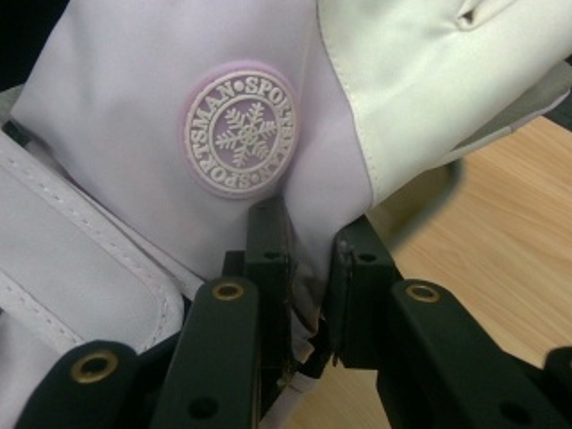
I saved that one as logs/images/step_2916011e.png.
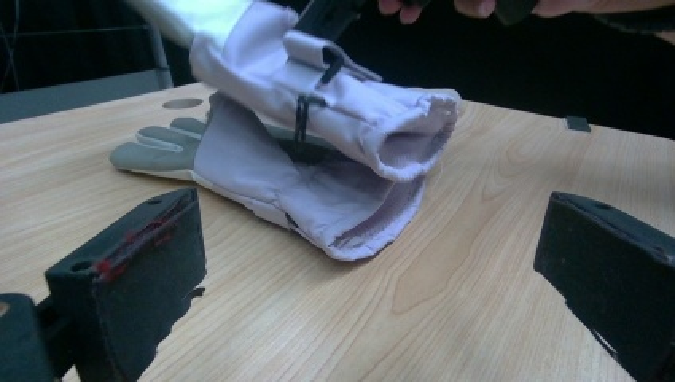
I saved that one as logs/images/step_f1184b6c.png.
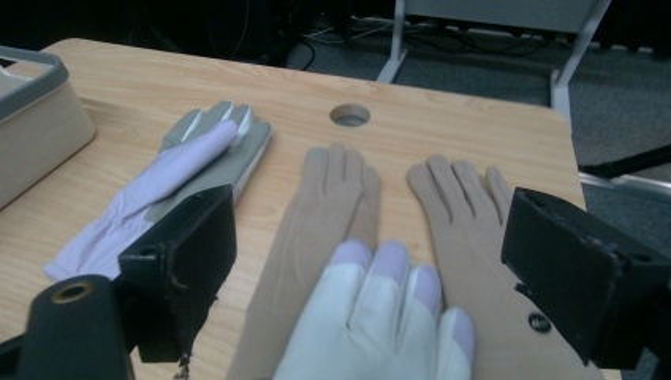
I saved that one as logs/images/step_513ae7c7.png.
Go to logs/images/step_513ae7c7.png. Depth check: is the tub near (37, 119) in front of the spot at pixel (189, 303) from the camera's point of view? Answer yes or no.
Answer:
No
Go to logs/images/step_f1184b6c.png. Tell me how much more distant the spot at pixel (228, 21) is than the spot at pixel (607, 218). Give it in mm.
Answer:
Roughly 120 millimeters
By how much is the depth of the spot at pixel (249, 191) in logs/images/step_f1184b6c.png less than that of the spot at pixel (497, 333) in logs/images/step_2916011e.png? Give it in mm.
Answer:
39 millimeters
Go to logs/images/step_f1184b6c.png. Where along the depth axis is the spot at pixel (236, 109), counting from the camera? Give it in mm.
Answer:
Roughly 243 millimeters
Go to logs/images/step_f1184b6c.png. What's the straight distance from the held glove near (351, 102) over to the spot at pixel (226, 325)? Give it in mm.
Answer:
Roughly 124 millimeters
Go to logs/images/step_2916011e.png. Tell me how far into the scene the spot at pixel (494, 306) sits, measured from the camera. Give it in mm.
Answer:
Roughly 271 millimeters
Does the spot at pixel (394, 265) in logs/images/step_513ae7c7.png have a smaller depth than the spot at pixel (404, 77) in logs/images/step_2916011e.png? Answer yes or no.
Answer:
No
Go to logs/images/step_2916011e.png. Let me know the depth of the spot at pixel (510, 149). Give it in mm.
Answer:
Roughly 351 millimeters
